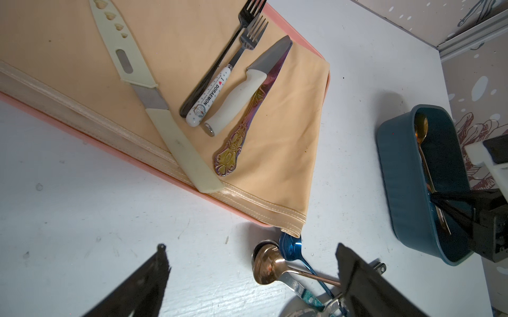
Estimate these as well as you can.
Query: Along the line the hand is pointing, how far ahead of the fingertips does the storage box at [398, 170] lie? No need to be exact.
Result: Roughly 8 in.
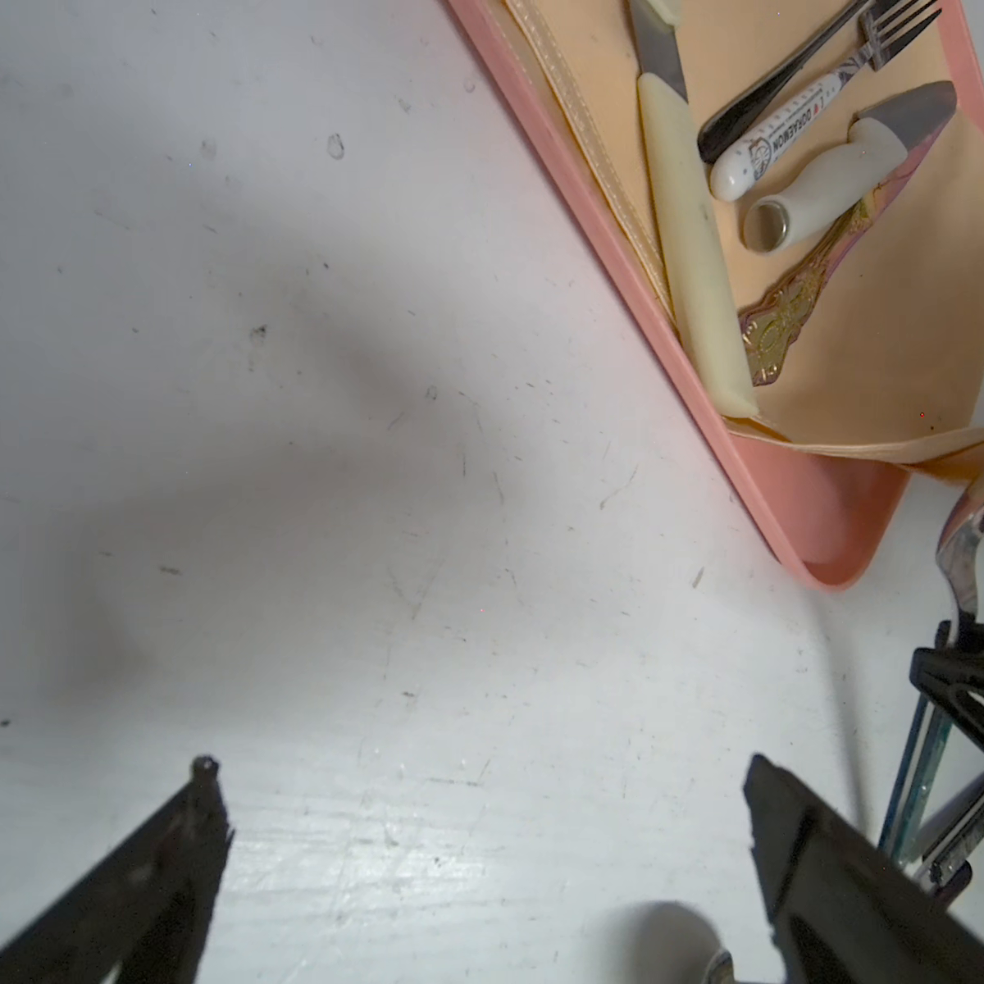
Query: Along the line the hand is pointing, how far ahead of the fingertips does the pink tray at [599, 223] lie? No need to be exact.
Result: Roughly 5 in.
